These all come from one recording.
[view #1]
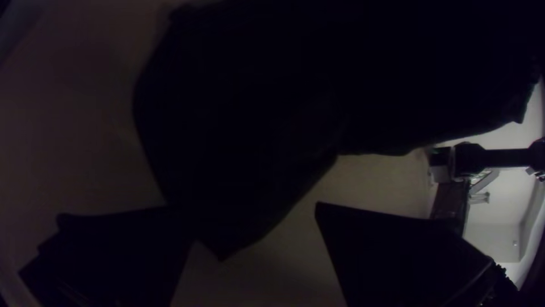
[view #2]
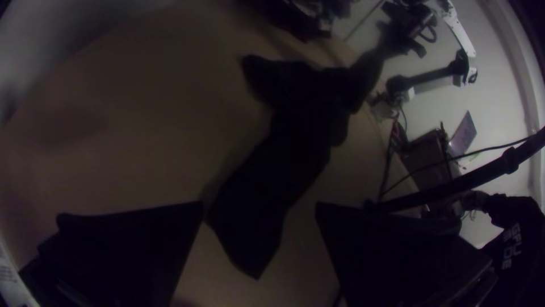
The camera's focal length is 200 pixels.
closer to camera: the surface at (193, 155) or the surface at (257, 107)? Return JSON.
{"value": "surface at (193, 155)"}
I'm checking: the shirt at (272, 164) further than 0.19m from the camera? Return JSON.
{"value": true}
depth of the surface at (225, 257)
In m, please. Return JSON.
{"value_m": 0.25}
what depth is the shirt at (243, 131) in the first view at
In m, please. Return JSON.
{"value_m": 0.15}
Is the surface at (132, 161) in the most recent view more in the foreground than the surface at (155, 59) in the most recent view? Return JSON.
{"value": true}
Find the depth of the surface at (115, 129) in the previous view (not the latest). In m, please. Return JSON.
{"value_m": 0.12}
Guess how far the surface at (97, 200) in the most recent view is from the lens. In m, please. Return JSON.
{"value_m": 0.21}
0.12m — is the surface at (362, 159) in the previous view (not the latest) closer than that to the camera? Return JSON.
{"value": false}
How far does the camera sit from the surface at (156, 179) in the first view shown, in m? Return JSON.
{"value_m": 0.13}
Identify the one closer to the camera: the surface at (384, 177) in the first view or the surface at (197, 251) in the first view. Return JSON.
{"value": "surface at (197, 251) in the first view"}
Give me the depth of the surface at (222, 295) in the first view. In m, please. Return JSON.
{"value_m": 0.14}
